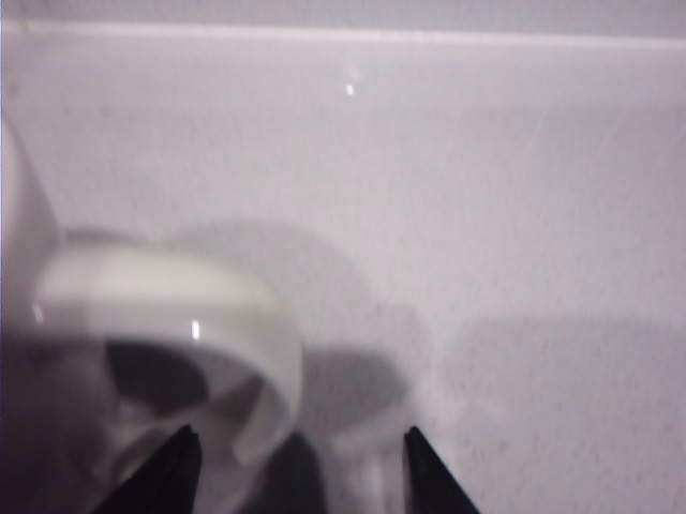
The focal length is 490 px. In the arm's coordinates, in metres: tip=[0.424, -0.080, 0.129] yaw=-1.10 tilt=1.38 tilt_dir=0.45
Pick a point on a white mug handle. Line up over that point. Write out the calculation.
White mug handle: pixel (89, 288)
Where the gripper would land: below the image
Gap right in the image: about -0.034 m
Gap up in the image: about 0.004 m
Image right, in the arm's axes = (cos(yaw), sin(yaw)) = (cos(-1.10), sin(-1.10)) = (0.454, -0.891)
Image up, in the arm's axes = (-sin(yaw), cos(yaw)) = (0.891, 0.454)
Move = gap right * image right + gap up * image up = -0.034 * (0.454, -0.891) + 0.004 * (0.891, 0.454) = (-0.012, 0.032) m
New position = tip + move = (0.424, -0.080) + (-0.012, 0.032) = (0.412, -0.048) m
Length of the move = sqrt((-0.012)^2 + 0.032^2) = 0.034 m
Lined up before the move (within 0.02 m)? 0.034 >= 0.02, so no
